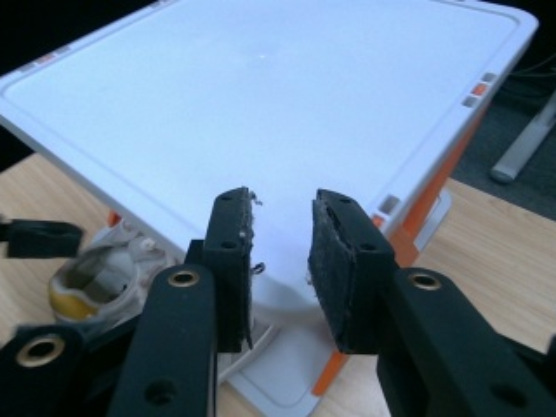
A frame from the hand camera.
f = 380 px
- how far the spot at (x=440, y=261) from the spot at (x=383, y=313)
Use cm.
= 27
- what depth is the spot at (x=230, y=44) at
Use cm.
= 23
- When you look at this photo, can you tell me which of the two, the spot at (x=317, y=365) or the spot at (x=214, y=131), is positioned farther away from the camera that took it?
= spot at (x=317, y=365)
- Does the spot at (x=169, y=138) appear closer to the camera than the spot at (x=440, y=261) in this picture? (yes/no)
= Yes.
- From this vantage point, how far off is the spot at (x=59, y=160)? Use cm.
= 16
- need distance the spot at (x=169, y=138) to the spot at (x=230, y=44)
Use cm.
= 9
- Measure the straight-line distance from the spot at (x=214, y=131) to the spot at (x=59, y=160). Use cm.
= 7
